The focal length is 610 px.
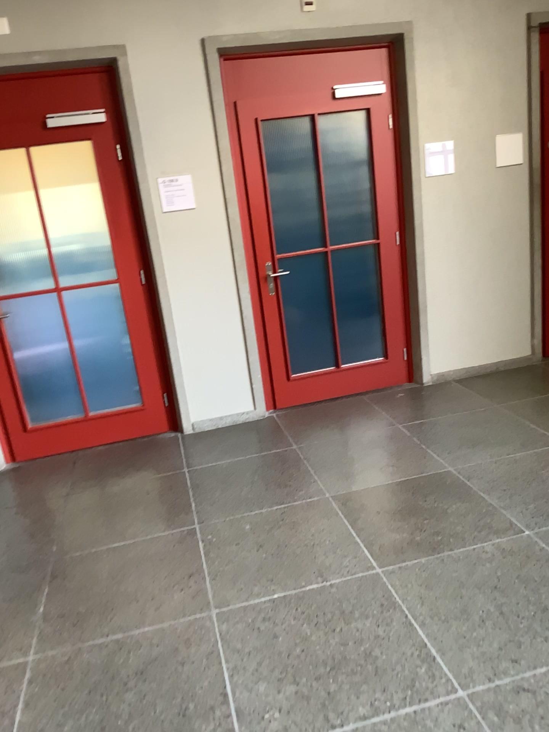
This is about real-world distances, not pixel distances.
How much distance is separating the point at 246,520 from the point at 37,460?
5.93ft

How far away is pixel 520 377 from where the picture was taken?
449 cm

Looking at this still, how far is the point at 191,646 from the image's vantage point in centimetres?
221

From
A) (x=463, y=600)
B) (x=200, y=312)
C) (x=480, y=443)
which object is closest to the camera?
(x=463, y=600)

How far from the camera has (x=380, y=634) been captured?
2148mm

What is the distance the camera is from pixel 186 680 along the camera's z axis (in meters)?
2.06

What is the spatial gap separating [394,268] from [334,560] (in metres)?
2.44

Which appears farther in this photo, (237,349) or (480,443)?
(237,349)

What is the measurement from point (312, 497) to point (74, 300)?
2023 mm

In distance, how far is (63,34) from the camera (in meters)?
3.52

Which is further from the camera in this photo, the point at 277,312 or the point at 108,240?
the point at 277,312

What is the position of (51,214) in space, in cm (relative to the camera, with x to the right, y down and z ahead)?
(-140, -93, 380)

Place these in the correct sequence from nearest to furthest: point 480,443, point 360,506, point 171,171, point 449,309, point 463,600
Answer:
1. point 463,600
2. point 360,506
3. point 480,443
4. point 171,171
5. point 449,309

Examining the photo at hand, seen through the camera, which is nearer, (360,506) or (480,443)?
(360,506)

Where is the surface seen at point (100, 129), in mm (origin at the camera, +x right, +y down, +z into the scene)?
(-1081, -1448, 3750)

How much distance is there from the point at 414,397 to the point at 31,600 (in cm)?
283

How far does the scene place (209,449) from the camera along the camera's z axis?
155 inches

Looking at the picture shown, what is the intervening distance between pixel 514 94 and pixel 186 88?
228cm

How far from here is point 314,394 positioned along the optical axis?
4492 mm

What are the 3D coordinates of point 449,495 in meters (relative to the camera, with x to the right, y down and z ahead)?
(0.86, 0.65, 3.01)

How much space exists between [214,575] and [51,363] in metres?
2.07

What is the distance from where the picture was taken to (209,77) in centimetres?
376

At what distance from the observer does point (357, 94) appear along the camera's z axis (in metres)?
4.05
